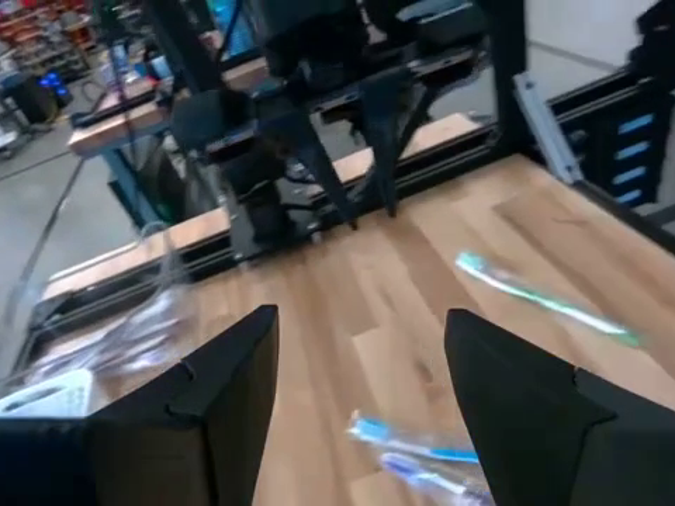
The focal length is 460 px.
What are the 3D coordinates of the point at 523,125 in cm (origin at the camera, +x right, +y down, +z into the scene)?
(25.0, -17.1, 61.9)

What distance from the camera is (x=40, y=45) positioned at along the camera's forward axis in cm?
489.3

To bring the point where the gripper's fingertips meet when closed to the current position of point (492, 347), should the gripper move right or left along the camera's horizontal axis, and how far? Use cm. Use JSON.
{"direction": "right", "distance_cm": 2.2}

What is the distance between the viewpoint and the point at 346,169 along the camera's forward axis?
74.6 centimetres

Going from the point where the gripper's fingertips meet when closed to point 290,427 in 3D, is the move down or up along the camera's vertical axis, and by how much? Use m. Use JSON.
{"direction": "down", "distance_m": 0.141}

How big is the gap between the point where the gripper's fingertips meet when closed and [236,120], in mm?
208

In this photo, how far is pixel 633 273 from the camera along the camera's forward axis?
0.44 m

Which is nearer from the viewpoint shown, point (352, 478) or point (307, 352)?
point (352, 478)

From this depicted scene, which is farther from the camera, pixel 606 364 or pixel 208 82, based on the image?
pixel 208 82

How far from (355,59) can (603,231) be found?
14.50 inches

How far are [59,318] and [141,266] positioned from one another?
13.2 centimetres

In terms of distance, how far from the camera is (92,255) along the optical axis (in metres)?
2.71

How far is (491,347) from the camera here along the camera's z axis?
0.275 feet

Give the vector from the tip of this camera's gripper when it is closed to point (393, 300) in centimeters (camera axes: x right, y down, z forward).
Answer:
(5.4, 3.2, 39.2)

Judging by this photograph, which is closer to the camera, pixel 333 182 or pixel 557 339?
pixel 333 182

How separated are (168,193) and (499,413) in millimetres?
2130

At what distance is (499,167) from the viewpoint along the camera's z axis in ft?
2.08

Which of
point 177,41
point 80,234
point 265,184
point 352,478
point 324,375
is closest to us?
point 352,478

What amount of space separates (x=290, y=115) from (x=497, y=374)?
20.7cm

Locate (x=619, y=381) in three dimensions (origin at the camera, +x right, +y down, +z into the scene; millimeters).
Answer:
(222, 101, 362)

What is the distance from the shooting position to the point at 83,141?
4.825 feet

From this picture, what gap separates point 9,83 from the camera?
15.835 ft

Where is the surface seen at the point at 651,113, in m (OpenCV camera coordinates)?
(0.442, -0.197, 0.651)

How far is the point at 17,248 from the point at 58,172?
129.1 cm

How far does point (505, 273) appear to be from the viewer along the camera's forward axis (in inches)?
19.00

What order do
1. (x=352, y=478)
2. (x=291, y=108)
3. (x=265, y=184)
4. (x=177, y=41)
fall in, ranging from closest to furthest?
1. (x=291, y=108)
2. (x=352, y=478)
3. (x=177, y=41)
4. (x=265, y=184)

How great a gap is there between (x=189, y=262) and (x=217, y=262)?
0.06m
